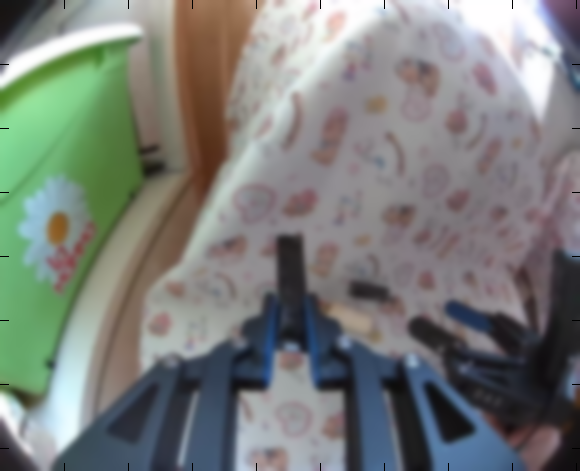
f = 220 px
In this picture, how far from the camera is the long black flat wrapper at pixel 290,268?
Close to 13.7 cm.
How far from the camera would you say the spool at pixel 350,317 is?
About 20.8 cm from the camera.
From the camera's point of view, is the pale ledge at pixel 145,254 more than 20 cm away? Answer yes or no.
yes
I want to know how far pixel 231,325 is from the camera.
Looks like 21.1 cm.
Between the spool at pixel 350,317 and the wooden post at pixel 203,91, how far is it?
Approximately 52.5 cm.
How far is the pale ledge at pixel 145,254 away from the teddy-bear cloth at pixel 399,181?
That's roughly 32.2 cm.
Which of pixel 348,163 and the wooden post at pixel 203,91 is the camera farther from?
The more distant is the wooden post at pixel 203,91.
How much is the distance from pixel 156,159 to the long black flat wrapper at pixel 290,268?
I'd say 34.1 cm.
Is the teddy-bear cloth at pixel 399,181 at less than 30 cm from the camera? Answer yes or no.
yes
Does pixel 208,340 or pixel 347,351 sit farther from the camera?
My answer is pixel 208,340.
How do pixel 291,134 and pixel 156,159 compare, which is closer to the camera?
It looks like pixel 291,134 is nearer.
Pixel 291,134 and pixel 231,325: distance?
Close to 18.4 cm.
